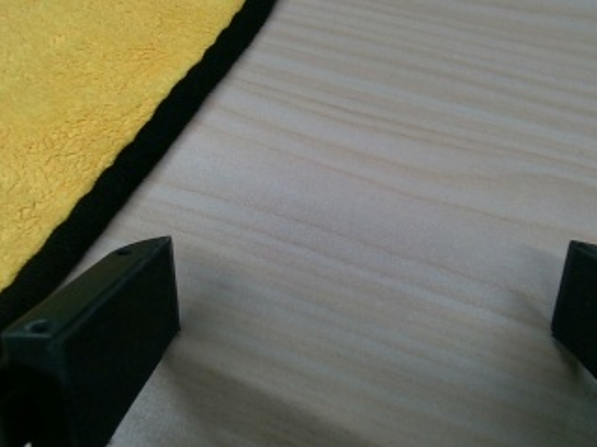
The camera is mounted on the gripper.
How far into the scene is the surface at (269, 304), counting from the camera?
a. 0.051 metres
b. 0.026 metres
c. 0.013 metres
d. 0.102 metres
d
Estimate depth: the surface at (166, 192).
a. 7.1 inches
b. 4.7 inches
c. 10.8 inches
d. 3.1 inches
b
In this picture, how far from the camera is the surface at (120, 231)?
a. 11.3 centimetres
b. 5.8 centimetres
a
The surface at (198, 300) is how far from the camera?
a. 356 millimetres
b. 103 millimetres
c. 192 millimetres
b
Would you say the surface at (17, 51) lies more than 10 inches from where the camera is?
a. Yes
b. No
b
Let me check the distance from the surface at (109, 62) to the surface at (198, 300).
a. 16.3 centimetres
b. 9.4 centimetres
b
